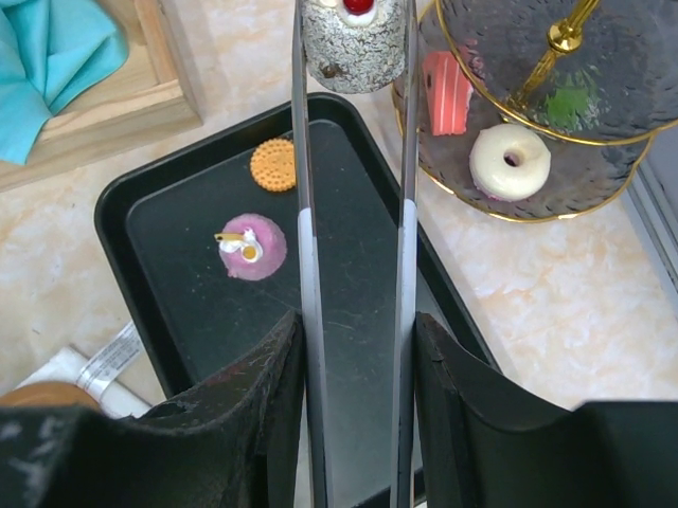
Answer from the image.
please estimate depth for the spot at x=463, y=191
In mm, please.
about 399 millimeters
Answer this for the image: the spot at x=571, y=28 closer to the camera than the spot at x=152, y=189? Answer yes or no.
yes
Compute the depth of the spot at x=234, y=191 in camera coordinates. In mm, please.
about 418 millimeters
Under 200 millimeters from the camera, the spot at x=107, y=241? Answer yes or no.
no
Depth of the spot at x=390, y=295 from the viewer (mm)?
about 394 millimeters
